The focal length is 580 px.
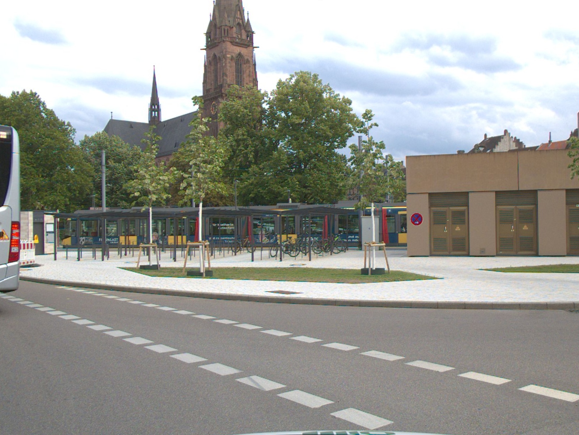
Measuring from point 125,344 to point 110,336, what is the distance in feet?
2.75

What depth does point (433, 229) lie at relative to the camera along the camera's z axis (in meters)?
27.4

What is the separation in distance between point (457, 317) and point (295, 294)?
4139 millimetres

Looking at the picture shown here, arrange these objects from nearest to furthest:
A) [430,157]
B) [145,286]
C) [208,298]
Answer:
[208,298] < [145,286] < [430,157]

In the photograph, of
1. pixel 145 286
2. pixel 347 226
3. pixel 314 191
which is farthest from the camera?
pixel 314 191

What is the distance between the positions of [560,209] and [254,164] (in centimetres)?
5545

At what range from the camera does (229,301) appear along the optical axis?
40.9 feet

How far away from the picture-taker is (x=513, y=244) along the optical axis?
26.4 m

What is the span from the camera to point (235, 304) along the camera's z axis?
11.9m

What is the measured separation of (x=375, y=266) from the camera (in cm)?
2427

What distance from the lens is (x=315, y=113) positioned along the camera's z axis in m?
76.0

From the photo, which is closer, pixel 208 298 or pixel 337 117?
pixel 208 298

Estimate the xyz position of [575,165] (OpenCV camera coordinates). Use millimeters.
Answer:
(9820, -1689, 19568)

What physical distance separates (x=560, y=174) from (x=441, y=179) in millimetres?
5179

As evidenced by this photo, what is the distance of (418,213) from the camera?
2733cm

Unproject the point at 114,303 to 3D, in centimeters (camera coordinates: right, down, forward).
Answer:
(-352, 166, 1200)

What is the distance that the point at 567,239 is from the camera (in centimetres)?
2564

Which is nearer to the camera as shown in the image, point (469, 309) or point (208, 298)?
point (469, 309)

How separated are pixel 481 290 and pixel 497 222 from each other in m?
14.3

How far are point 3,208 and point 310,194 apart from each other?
212 ft

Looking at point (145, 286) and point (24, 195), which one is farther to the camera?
point (145, 286)

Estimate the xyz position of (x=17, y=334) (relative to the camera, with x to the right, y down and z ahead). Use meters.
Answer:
(-3.79, 1.55, 8.36)

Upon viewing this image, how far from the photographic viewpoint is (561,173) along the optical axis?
25.2 meters
